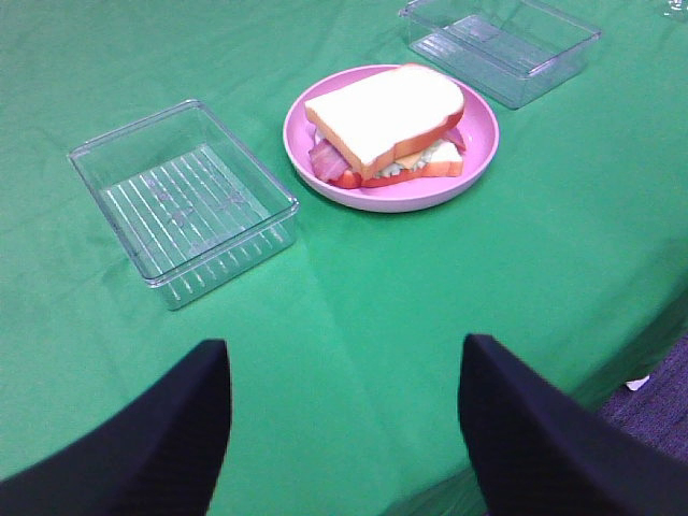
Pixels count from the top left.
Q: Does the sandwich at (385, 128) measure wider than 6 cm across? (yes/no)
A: Yes
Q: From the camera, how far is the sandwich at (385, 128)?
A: ~483 mm
